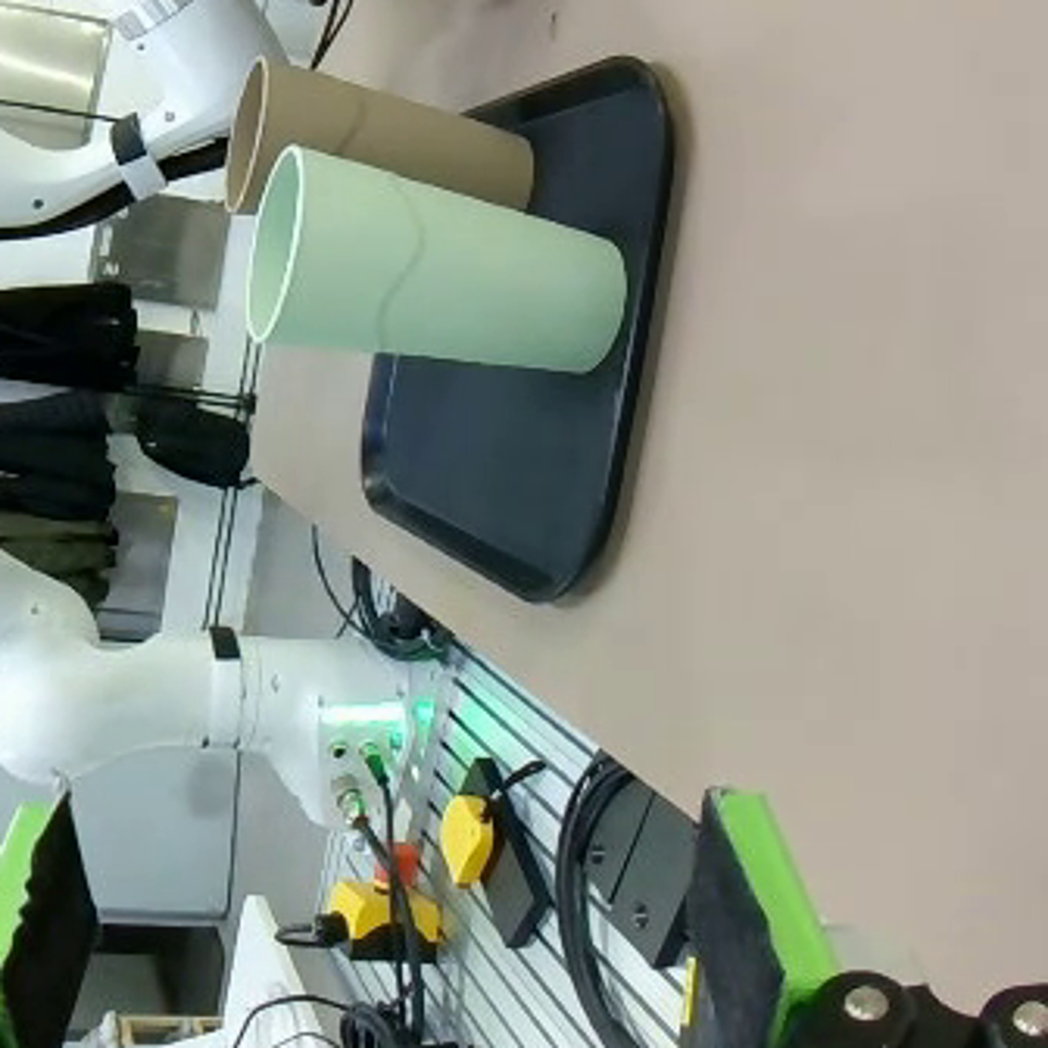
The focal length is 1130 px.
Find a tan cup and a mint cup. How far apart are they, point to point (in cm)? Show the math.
Tan cup: at (288, 104), depth ≈ 54.5 cm
Mint cup: at (372, 260), depth ≈ 45.3 cm
Offset in the image plane ≈ 11.1 cm
Depth offset = 54.5 − 45.3 = 9.2 cm
Straight-line distance = √(offset in the image plane² + depth offset²) = √(11.1² + 9.2²) = 14.4 cm
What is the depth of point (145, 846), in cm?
460.4
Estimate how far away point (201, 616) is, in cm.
469.5
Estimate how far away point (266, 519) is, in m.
4.541
